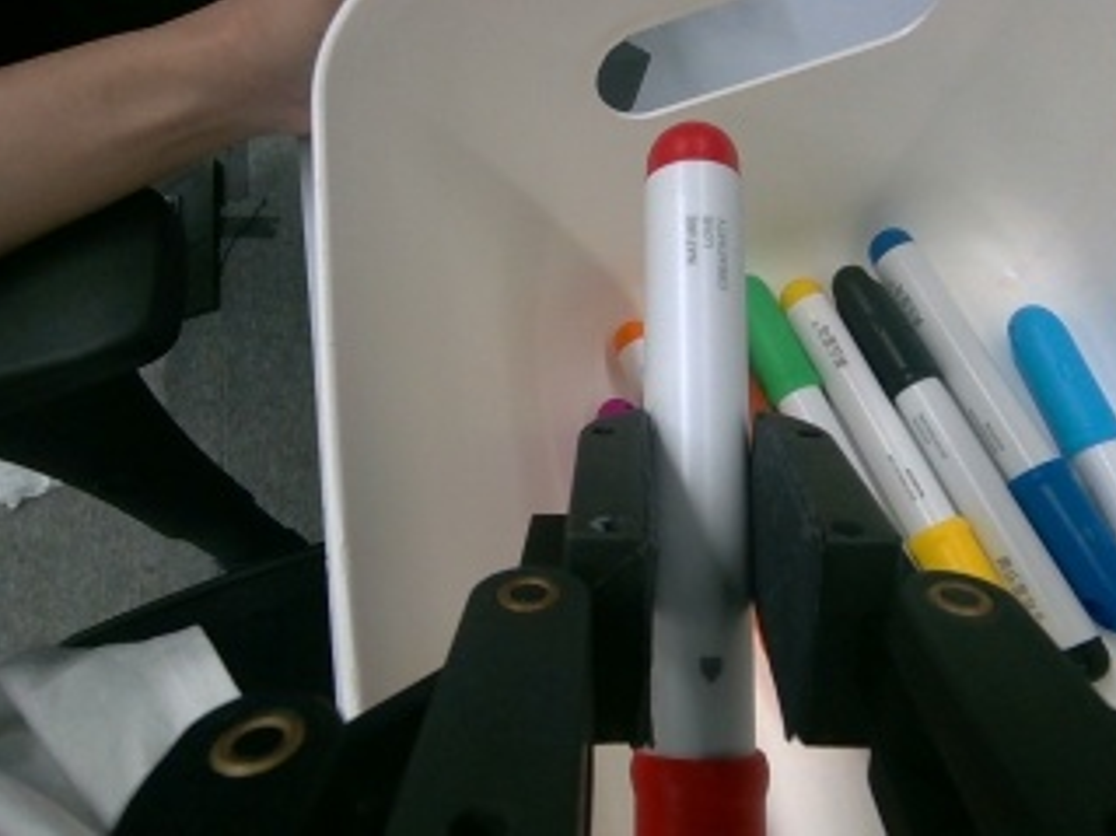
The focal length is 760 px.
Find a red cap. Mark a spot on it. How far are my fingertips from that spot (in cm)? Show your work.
Where the fingertips would meet: at (682, 461), depth ≈ 11.2 cm
Red cap: at (697, 795), depth ≈ 9.1 cm
Ahead = object depth - fingertip depth = 9.1 - 11.2 = -2.1 cm
Right of the fingertips ≈ 0.0 cm
Down from the fingertips ≈ 3.9 cm
Straight-line distance = √(ahead² + right² + down²) = √((-2.1)² + 0.0² + 3.9²) = 4.4 cm
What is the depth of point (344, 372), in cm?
11.1
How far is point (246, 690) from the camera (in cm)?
34.7
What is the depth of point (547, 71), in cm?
17.3
